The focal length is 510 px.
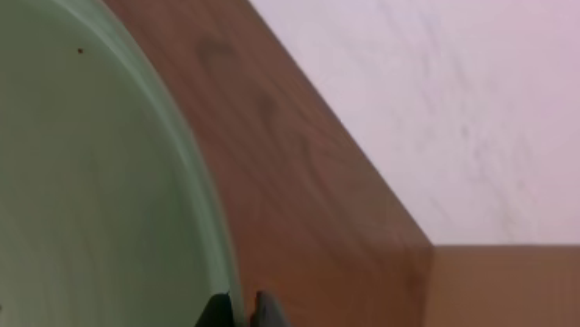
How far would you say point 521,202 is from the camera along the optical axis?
0.67m

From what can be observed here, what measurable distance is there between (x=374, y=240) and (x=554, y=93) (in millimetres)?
270

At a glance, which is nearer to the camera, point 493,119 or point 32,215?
point 32,215

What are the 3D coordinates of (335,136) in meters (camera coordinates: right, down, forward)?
(0.052, -0.032, 0.608)

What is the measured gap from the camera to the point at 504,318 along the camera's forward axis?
702mm

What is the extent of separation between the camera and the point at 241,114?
462 millimetres

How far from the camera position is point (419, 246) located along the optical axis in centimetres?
78.7

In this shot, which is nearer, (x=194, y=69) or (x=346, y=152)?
(x=194, y=69)

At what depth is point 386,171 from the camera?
0.69m

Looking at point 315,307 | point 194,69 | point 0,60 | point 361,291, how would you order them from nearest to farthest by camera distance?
1. point 0,60
2. point 194,69
3. point 315,307
4. point 361,291

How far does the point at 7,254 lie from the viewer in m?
0.11

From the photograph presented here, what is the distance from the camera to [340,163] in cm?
61.2

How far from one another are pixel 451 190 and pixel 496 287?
158 mm

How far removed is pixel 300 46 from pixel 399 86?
0.367 ft

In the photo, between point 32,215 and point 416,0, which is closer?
point 32,215

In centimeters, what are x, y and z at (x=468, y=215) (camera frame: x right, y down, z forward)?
(24.3, 7.1, 73.1)

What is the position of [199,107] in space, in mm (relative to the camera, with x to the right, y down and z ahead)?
(-76, -47, 416)

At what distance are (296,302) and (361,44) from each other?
10.25 inches

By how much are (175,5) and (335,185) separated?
0.28 m

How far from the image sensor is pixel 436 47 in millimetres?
484

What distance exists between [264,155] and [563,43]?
0.28m

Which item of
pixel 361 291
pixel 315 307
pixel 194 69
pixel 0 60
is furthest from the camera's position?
pixel 361 291

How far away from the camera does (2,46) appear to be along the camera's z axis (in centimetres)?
10.4
